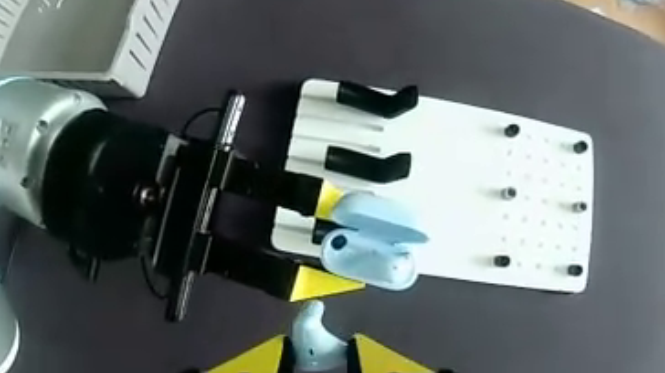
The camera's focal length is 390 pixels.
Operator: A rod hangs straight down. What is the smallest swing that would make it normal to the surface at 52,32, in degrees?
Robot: 1
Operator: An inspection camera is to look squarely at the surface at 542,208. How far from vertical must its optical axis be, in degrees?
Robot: 0
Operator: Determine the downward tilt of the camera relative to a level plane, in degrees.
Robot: 78
